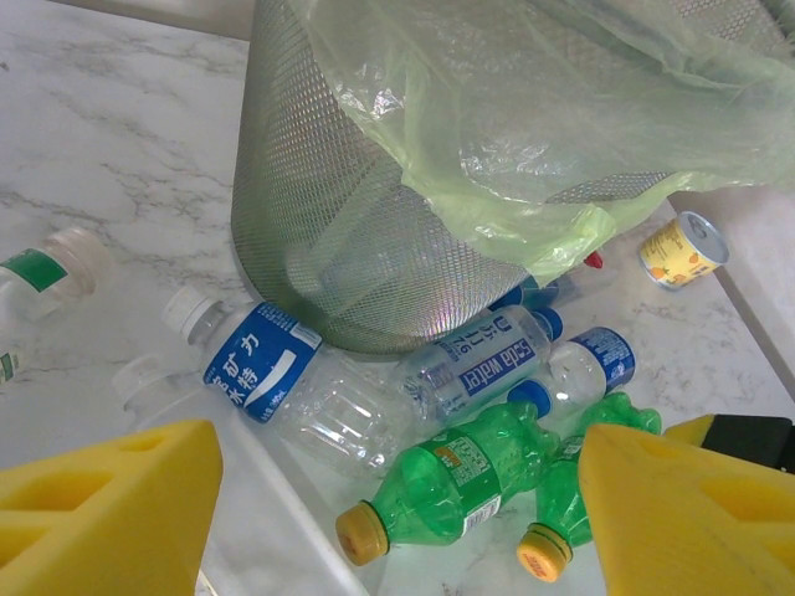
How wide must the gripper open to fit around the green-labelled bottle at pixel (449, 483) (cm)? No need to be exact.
6 centimetres
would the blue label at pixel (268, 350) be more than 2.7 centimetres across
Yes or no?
Yes
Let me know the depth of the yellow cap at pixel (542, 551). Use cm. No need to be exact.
31 centimetres
